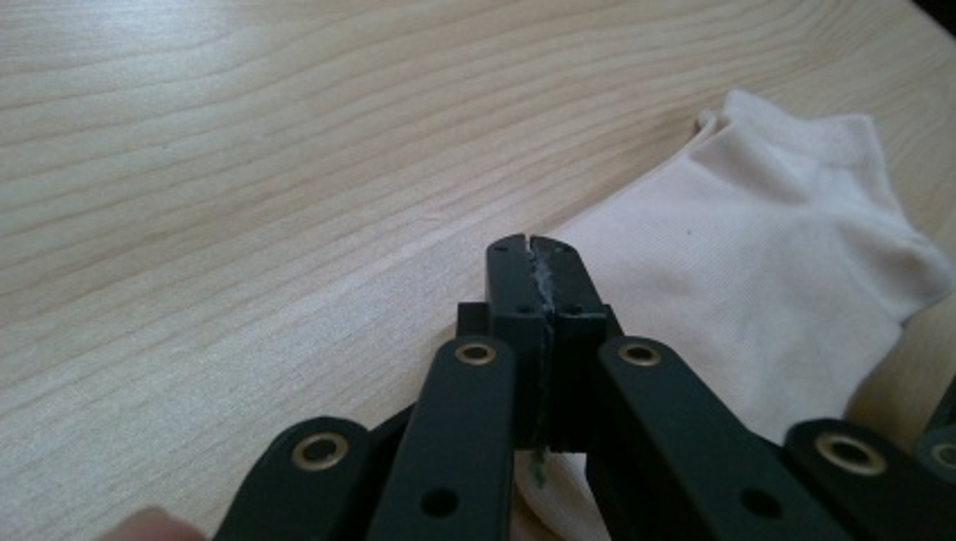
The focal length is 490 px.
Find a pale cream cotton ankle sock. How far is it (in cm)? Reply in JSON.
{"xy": [760, 264], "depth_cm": 14.0}
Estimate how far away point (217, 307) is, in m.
0.095
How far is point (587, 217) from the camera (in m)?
0.132
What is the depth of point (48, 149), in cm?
9.8
